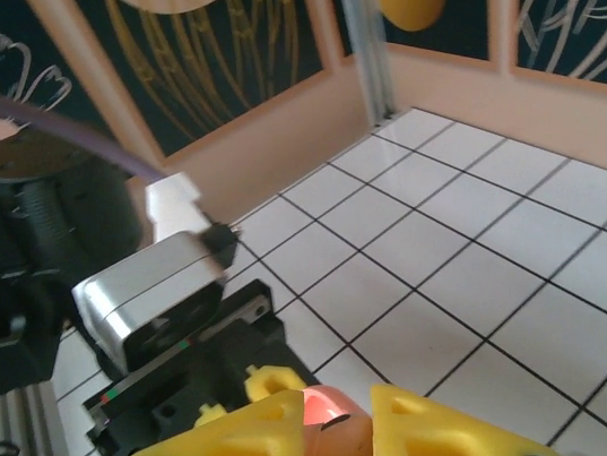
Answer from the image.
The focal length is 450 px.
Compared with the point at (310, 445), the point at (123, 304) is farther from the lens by 0.052 metres.
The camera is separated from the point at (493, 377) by 0.400 metres.
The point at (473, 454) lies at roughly 0.065 metres from the camera.
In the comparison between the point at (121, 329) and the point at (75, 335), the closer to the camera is the point at (121, 329).
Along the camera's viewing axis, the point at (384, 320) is 0.484 metres out.
